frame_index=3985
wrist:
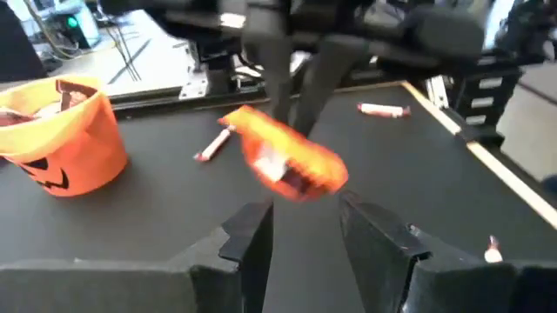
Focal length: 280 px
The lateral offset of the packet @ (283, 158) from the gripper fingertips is 0.9 cm left.
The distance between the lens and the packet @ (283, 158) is 11.9 cm.
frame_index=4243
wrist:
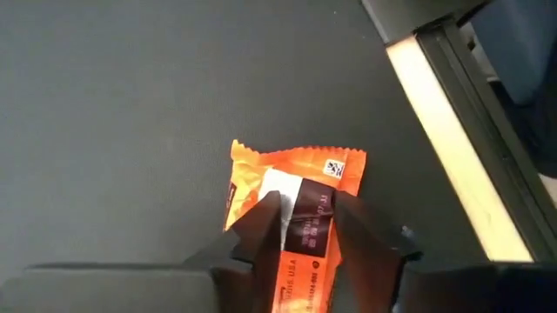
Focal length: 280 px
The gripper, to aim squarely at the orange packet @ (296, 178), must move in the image up.
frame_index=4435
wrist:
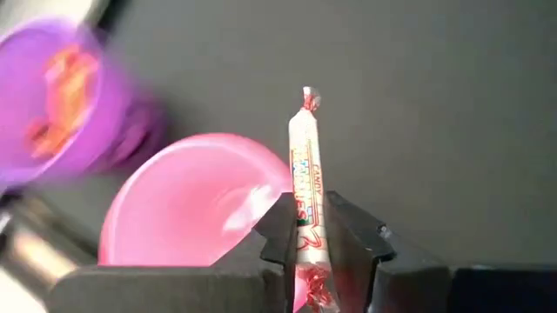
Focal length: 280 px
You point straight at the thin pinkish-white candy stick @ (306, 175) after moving 0.0 cm right and 1.2 cm up.
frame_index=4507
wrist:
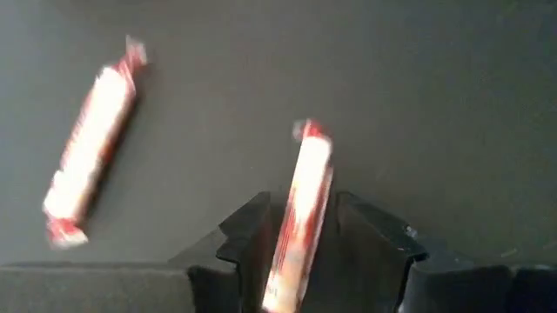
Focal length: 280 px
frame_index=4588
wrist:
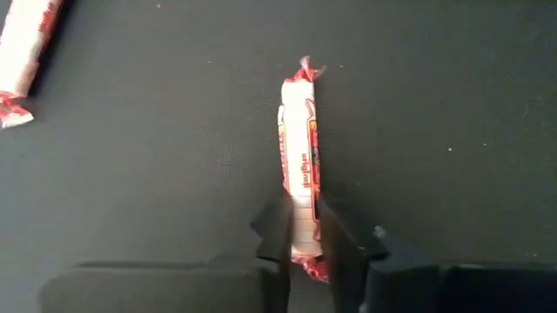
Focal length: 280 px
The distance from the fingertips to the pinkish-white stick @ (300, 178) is 1.8 cm.
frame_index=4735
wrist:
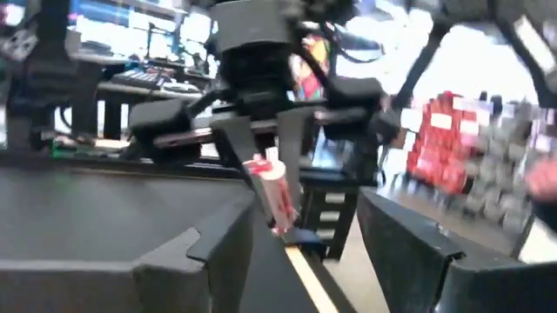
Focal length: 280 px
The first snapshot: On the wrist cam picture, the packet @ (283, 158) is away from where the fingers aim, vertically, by 1.5 cm up.
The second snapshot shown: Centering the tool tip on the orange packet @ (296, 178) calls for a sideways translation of 0.4 cm left.
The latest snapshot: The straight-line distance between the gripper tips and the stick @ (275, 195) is 5.8 cm.
